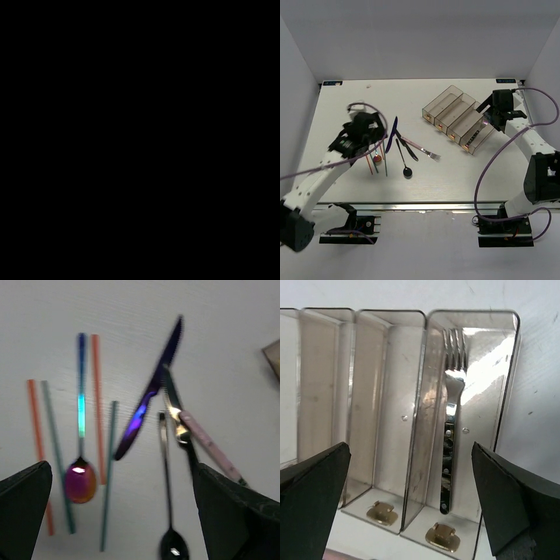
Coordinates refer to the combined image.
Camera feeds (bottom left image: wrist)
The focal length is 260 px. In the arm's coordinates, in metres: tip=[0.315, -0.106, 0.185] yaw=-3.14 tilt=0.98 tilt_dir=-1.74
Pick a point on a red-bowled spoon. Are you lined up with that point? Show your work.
Red-bowled spoon: pixel (80, 479)
Spot straight below the gripper: (93, 462)
Error right in the picture: about -0.015 m
Error up in the picture: about -0.019 m
Picture right, in the arm's axes = (cos(yaw), sin(yaw)) = (cos(-3.14), sin(-3.14)) = (-1.000, -0.002)
Picture up, in the arm's axes = (-sin(yaw), cos(yaw)) = (0.002, -1.000)
Move = error right * picture right + error up * picture up = -0.015 * (-1.000, -0.002) + (-0.019) * (0.002, -1.000) = (0.015, 0.019) m
Goal = tip + move = (0.315, -0.106) + (0.015, 0.019) = (0.330, -0.087) m
Length of the move = sqrt(0.015^2 + 0.019^2) = 0.024 m
Lined up (within 0.02 m)? 0.024 >= 0.02, so no
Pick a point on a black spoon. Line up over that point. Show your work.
Black spoon: pixel (171, 530)
Spot straight below the gripper: (93, 462)
Error right in the picture: about 0.102 m
Error up in the picture: about -0.090 m
Picture right, in the arm's axes = (cos(yaw), sin(yaw)) = (cos(-3.14), sin(-3.14)) = (-1.000, -0.002)
Picture up, in the arm's axes = (-sin(yaw), cos(yaw)) = (0.002, -1.000)
Move = error right * picture right + error up * picture up = 0.102 * (-1.000, -0.002) + (-0.090) * (0.002, -1.000) = (-0.102, 0.090) m
Goal = tip + move = (0.315, -0.106) + (-0.102, 0.090) = (0.213, -0.016) m
Length of the move = sqrt((-0.102)^2 + 0.090^2) = 0.136 m
Lined up to begin with (within 0.02 m)? 0.136 >= 0.02, so no
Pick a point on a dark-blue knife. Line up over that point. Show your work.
Dark-blue knife: pixel (147, 400)
Spot straight below the gripper: (93, 462)
Error right in the picture: about 0.068 m
Error up in the picture: about 0.079 m
Picture right, in the arm's axes = (cos(yaw), sin(yaw)) = (cos(-3.14), sin(-3.14)) = (-1.000, -0.002)
Picture up, in the arm's axes = (-sin(yaw), cos(yaw)) = (0.002, -1.000)
Move = error right * picture right + error up * picture up = 0.068 * (-1.000, -0.002) + 0.079 * (0.002, -1.000) = (-0.068, -0.079) m
Goal = tip + move = (0.315, -0.106) + (-0.068, -0.079) = (0.247, -0.185) m
Length of the move = sqrt((-0.068)^2 + (-0.079)^2) = 0.104 m
Lined up to begin with (within 0.02 m)? 0.104 >= 0.02, so no
